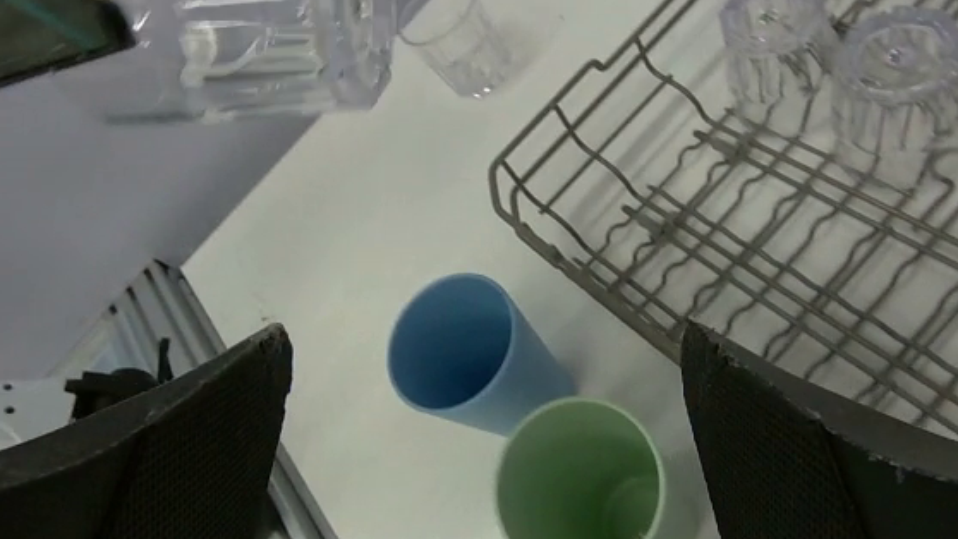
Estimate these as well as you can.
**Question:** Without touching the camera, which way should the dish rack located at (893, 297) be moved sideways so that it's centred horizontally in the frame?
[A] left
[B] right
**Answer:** [A] left

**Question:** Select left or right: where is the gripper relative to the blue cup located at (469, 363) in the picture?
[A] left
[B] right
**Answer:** [B] right

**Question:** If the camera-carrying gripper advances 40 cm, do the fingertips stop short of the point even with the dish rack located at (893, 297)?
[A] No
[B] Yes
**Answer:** [A] No

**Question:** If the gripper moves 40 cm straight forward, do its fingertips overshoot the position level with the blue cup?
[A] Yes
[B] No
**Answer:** [A] Yes

